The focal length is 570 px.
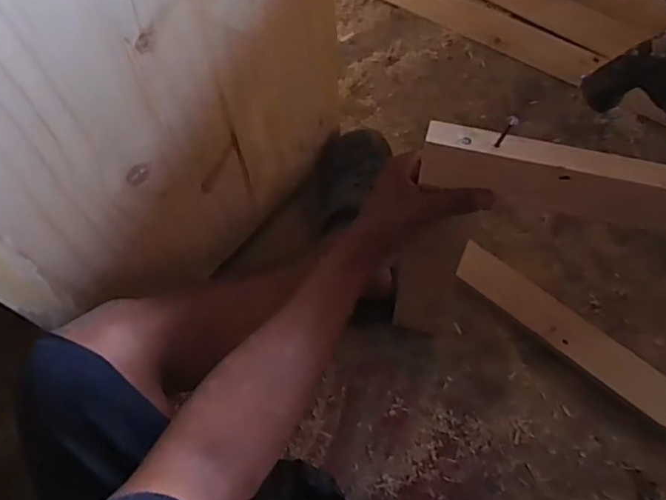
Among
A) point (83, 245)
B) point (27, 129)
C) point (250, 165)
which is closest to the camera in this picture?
point (27, 129)

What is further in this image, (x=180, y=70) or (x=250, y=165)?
(x=250, y=165)

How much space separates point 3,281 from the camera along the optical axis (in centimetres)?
51.4

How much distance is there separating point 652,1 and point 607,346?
0.630 meters

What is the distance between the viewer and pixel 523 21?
1.009 meters

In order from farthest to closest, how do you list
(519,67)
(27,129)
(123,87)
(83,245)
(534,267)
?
(519,67), (534,267), (83,245), (123,87), (27,129)

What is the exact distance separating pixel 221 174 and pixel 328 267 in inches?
9.52

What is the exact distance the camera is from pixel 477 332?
806 millimetres

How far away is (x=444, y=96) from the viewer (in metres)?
1.000

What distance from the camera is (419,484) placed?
0.732 metres

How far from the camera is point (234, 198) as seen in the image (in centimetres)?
74.1

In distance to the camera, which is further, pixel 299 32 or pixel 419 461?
pixel 419 461

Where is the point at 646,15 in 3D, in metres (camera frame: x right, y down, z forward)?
(0.552, -0.412, 1.006)

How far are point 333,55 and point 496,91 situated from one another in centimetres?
36.8

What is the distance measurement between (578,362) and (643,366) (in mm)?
79

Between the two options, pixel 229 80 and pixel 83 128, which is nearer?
pixel 83 128

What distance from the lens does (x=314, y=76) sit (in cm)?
73.0

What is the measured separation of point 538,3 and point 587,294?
53.1 centimetres

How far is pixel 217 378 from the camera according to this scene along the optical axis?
463 mm

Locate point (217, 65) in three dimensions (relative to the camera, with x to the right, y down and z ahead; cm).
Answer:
(-11.8, -18.7, 57.1)

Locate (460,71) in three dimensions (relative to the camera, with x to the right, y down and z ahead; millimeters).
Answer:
(228, -320, 1017)

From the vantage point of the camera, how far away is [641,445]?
742 mm

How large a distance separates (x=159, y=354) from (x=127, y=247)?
14.8cm
